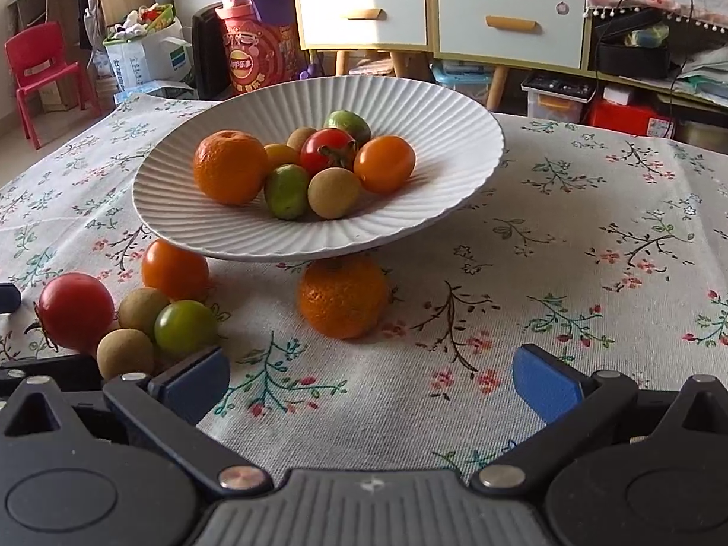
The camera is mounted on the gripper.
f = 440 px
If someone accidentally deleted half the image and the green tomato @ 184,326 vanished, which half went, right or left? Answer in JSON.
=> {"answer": "left"}
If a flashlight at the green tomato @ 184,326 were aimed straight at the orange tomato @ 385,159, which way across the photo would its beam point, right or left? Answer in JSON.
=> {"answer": "right"}
